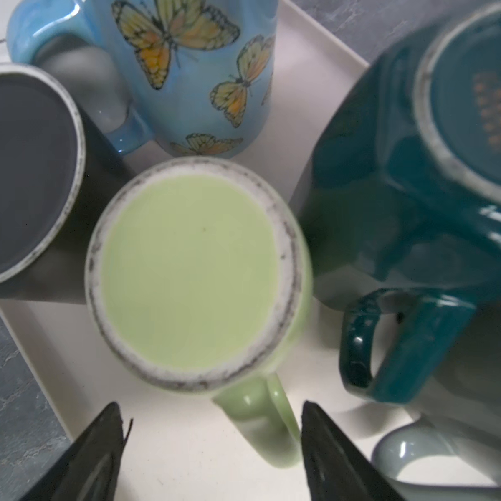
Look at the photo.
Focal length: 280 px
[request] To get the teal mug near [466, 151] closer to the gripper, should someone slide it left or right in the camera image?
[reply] Left.
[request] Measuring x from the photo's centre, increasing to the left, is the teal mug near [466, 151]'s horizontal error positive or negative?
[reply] Negative.
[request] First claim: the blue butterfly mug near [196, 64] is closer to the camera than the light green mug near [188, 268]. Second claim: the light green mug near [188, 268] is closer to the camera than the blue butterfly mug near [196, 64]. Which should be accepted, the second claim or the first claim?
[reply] The second claim.
